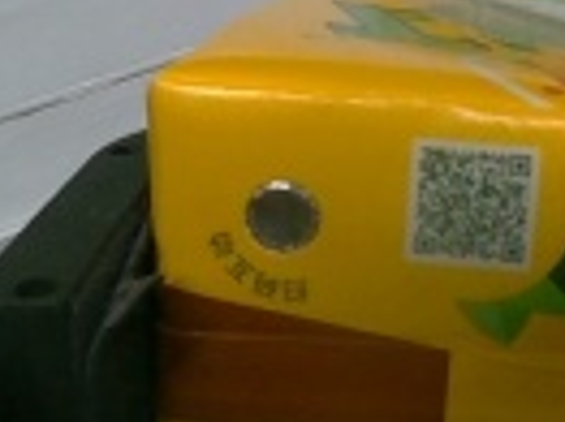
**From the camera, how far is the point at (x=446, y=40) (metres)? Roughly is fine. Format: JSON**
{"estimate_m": 0.09}

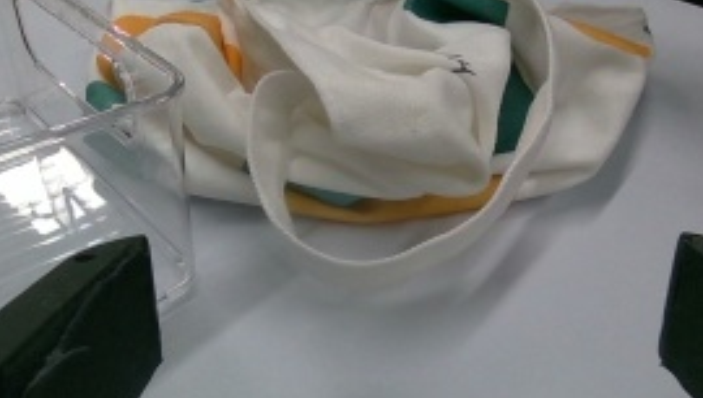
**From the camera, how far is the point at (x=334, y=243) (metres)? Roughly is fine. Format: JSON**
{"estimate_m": 0.22}

